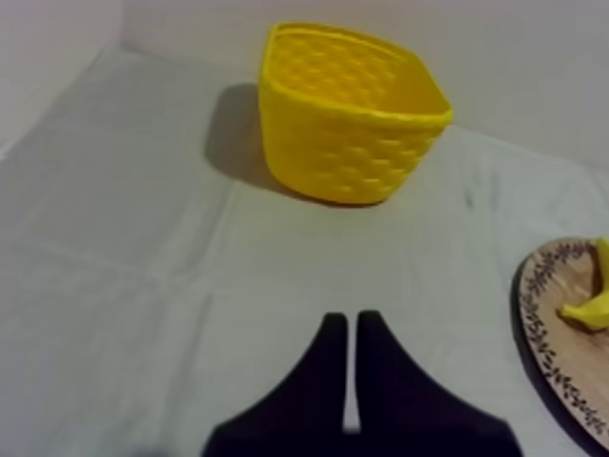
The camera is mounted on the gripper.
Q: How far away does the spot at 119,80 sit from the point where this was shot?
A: 23.5 inches
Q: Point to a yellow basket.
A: 351,116
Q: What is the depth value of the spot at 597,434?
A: 11.5 inches
